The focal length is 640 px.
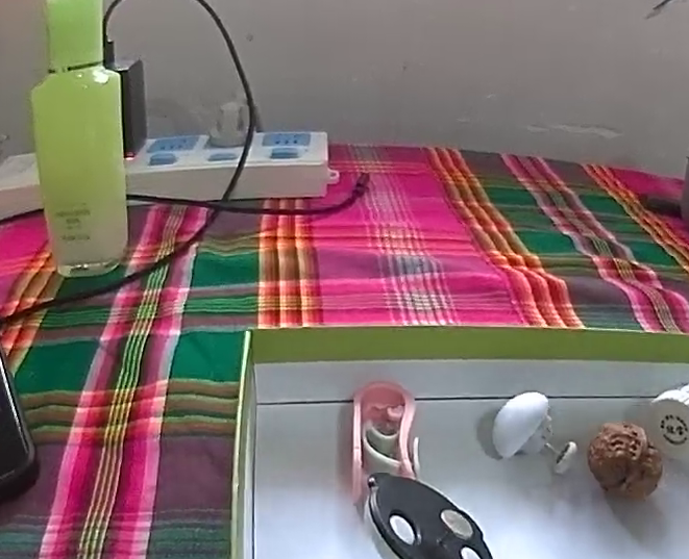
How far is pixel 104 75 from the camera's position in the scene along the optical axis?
1.018 feet

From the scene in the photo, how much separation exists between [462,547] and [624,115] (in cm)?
58.6

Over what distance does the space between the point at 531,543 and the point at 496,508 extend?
0.018 metres

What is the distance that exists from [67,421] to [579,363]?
8.18 inches

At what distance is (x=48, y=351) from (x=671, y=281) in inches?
13.84

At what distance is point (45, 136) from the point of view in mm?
303

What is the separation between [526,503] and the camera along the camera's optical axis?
0.204m

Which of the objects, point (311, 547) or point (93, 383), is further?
point (93, 383)

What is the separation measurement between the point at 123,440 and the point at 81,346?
73mm

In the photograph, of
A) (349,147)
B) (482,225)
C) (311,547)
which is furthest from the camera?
(349,147)

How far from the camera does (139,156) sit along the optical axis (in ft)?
1.457

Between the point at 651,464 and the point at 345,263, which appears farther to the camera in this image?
the point at 345,263

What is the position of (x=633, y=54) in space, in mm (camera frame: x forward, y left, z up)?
(597, -281, 253)

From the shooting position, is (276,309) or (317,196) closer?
(276,309)

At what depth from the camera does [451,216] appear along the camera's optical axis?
1.381 feet

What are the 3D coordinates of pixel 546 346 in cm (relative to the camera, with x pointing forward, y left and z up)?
(24.1, -7.9, -2.4)

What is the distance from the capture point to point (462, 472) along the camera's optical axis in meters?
0.216

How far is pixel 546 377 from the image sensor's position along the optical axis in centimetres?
24.8

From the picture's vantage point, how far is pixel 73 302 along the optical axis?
1.039 ft

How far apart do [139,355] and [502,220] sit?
0.257 meters

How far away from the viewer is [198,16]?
559 mm

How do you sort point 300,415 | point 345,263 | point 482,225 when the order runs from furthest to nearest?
point 482,225
point 345,263
point 300,415

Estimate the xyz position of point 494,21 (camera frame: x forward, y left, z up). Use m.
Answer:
(0.581, -0.132, 0.259)
